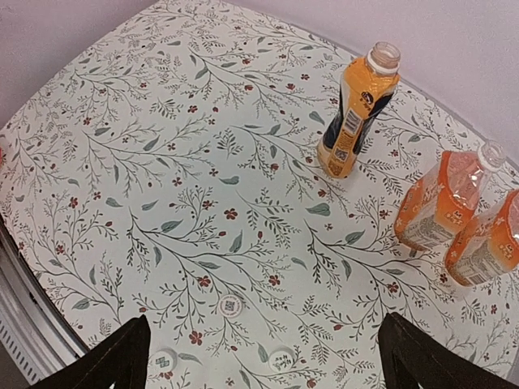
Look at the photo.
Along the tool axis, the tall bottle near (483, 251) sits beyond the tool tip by 13.0 cm.
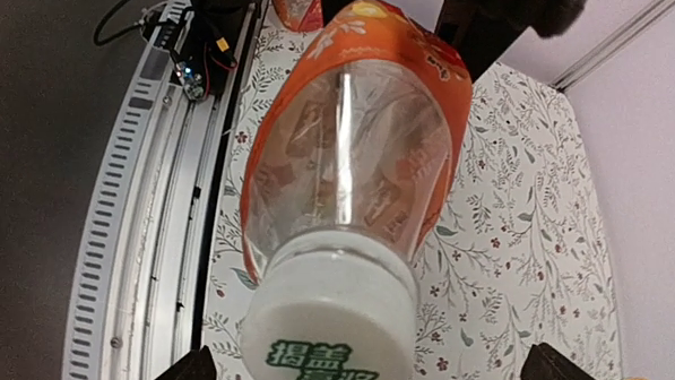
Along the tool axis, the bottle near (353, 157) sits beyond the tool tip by 1.3 cm.
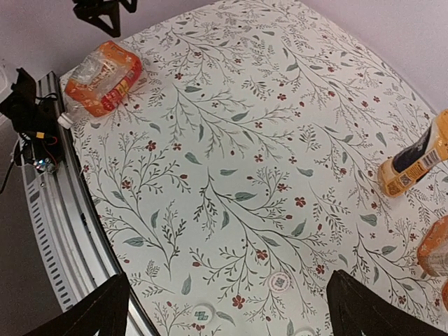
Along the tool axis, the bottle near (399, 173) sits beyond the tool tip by 18.5 cm.
